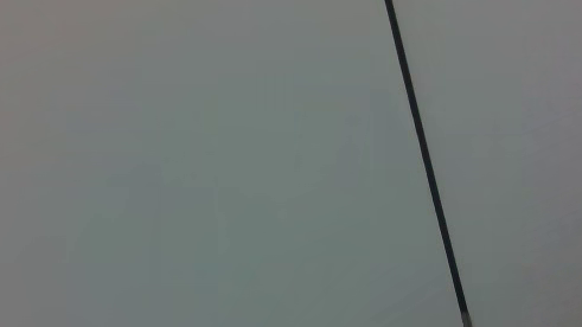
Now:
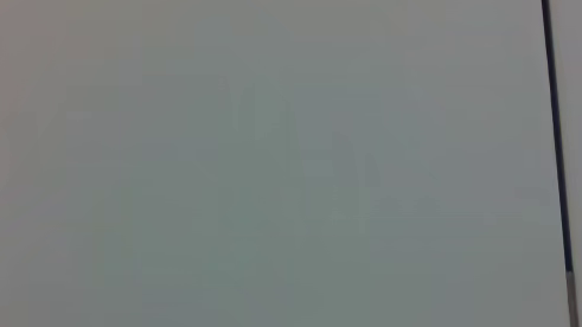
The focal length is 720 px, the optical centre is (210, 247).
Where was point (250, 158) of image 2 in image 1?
[147, 228]
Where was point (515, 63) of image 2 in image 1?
[383, 112]
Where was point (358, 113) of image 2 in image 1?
[245, 174]
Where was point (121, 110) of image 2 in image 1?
[14, 195]
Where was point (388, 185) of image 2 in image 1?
[283, 241]
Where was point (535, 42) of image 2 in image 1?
[399, 90]
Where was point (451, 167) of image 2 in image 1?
[339, 217]
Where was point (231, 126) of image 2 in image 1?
[125, 199]
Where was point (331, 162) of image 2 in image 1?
[226, 225]
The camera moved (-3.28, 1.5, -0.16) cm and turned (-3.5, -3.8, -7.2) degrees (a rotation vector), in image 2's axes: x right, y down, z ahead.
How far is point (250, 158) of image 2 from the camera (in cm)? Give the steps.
In image 1: (147, 228)
Lens distortion: small
Corrected for the turn = (147, 228) rotated by (3.5, 3.8, 7.2) degrees = (200, 179)
Disparity in x = 200 - 250 = -50 px
Pixels from centre = 200 - 210 = -10 px
Depth = (focal length · move right - pixels from centre · move ahead) / disparity = (720 · (-3.28) - (-10) · (-0.16)) / (-50) = (-2361.6 - 1.6) / (-50) = -2363.2 / (-50) = 47.3 cm
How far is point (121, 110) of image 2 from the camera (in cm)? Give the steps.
In image 1: (14, 195)
Lens distortion: small
Corrected for the turn = (14, 195) rotated by (3.5, 3.8, 7.2) degrees = (74, 131)
Disparity in x = 74 - 121 = -47 px
Pixels from centre = 74 - 210 = -136 px
Depth = (focal length · move right - pixels from centre · move ahead) / disparity = (720 · (-3.28) - (-136) · (-0.16)) / (-47) = (-2361.6 - 21.76) / (-47) = -2383.36 / (-47) = 50.7 cm
